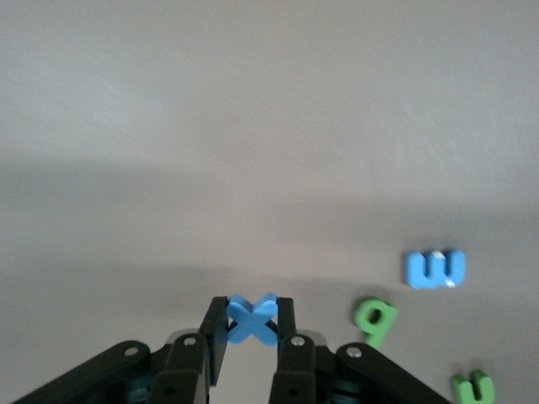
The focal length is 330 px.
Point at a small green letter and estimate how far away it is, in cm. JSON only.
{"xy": [375, 315], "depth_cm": 22.4}
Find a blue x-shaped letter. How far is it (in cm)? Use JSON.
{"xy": [251, 319], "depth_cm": 14.8}
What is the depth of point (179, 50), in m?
0.199
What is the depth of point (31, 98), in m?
0.202
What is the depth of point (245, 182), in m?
0.211
